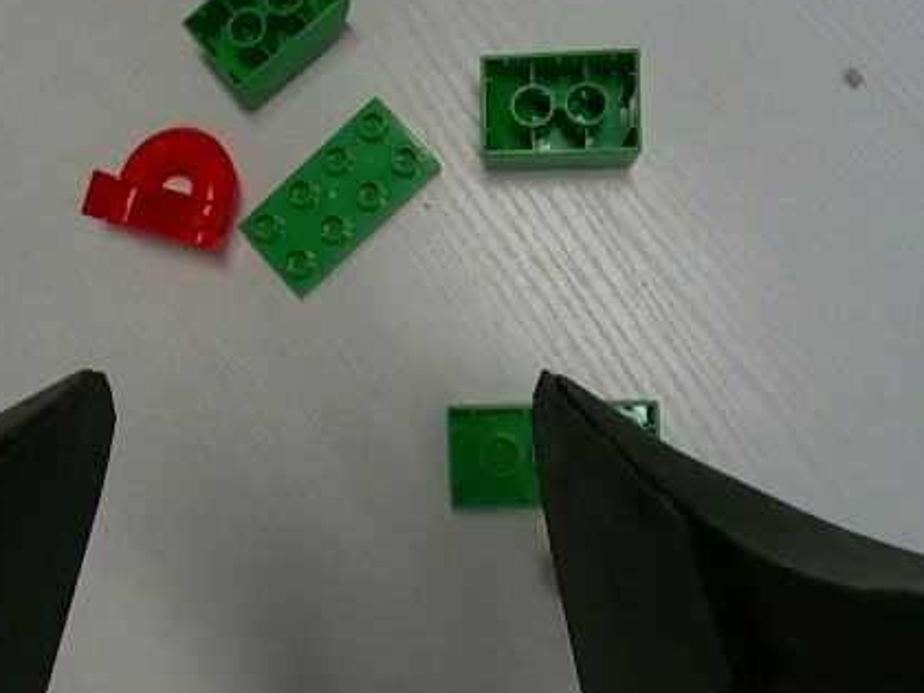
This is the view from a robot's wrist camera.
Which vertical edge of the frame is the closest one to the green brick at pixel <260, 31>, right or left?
left
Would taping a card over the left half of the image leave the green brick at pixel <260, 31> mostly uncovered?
no
